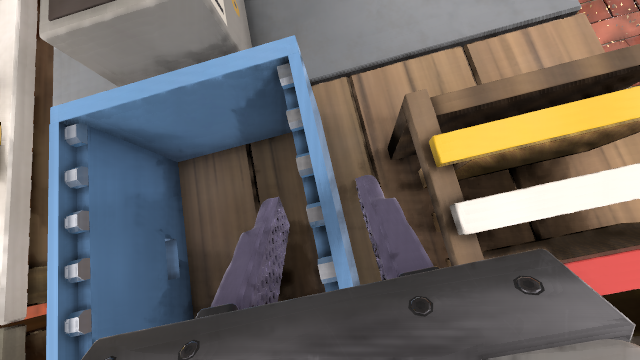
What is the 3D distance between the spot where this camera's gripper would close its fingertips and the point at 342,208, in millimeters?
138

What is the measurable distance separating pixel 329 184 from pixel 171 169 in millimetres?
226

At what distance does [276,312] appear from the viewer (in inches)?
2.45

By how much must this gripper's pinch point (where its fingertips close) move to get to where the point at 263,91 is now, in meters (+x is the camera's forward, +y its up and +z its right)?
(0.071, 0.085, -0.047)

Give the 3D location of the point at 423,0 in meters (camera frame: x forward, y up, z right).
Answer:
(0.324, 0.214, 0.123)

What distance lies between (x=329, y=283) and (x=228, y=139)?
197 mm

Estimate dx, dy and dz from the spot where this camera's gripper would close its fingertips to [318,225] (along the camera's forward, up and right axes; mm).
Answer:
(18, -16, -2)

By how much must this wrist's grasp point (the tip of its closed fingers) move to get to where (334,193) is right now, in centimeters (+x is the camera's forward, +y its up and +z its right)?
(4.6, 0.3, 1.0)

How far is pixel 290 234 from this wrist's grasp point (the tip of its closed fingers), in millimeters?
148

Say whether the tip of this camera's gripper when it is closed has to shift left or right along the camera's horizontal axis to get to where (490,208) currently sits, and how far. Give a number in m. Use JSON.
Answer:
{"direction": "right", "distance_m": 0.094}

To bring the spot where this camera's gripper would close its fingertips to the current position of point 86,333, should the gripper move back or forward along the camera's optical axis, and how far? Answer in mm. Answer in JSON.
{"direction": "forward", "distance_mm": 30}

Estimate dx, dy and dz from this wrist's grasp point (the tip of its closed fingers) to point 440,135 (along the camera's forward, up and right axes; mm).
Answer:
(11, 39, 72)

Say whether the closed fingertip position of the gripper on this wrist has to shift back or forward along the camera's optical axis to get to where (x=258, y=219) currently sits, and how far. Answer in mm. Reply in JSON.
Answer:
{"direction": "back", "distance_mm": 20}

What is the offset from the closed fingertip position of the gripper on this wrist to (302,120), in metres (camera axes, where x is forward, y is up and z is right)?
(0.025, 0.051, -0.012)

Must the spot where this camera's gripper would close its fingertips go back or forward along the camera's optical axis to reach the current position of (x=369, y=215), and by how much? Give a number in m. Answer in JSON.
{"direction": "back", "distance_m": 0.041}

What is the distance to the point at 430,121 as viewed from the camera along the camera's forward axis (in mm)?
176

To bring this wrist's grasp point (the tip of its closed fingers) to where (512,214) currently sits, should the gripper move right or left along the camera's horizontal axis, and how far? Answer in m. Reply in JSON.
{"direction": "right", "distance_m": 0.105}

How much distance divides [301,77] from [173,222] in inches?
8.37

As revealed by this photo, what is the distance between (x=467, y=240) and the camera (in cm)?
15.9

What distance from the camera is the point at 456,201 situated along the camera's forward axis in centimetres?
16.4
